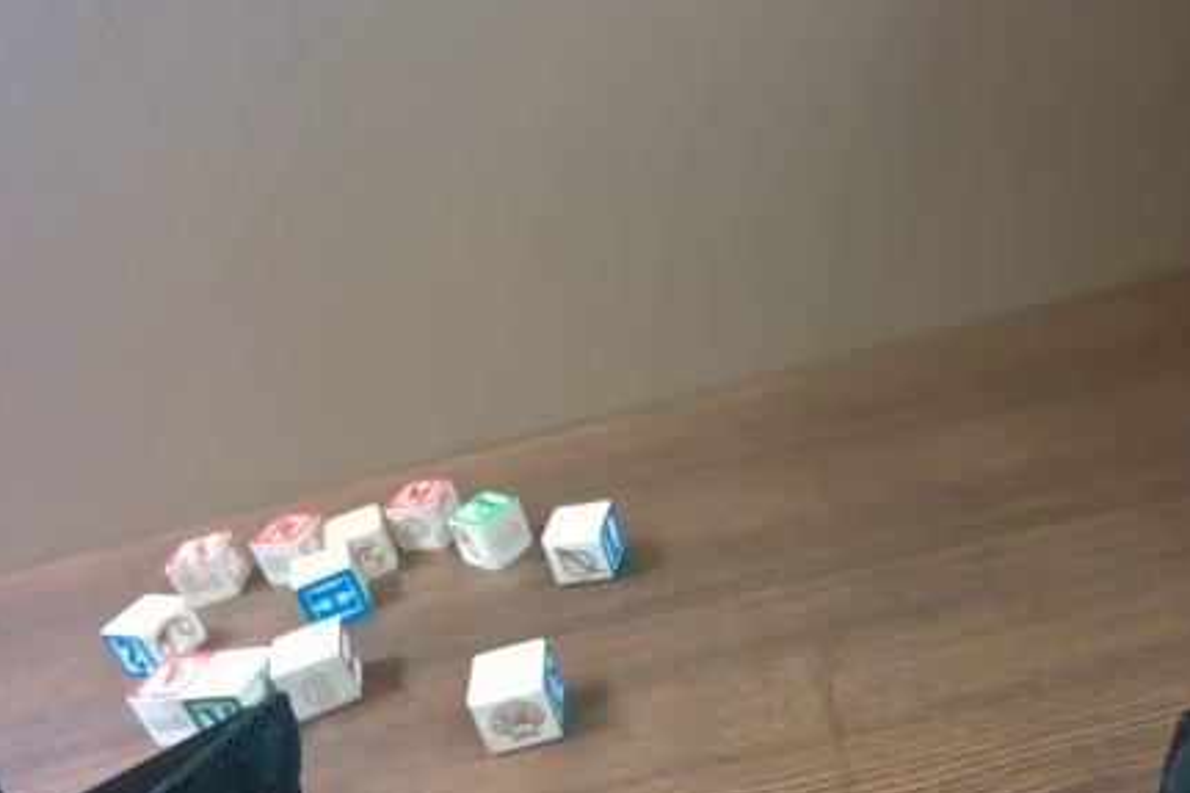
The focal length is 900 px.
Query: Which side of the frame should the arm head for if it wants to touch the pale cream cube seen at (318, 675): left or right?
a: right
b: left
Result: b: left
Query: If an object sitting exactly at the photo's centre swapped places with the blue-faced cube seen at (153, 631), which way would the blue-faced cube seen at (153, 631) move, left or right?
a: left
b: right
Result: b: right
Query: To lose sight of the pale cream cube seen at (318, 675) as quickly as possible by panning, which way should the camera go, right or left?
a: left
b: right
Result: b: right
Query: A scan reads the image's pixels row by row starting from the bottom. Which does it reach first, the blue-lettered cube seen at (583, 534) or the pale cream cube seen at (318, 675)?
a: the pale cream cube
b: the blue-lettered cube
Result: a: the pale cream cube
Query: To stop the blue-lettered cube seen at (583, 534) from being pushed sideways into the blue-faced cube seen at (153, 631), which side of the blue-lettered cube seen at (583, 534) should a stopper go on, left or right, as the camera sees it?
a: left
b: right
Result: a: left
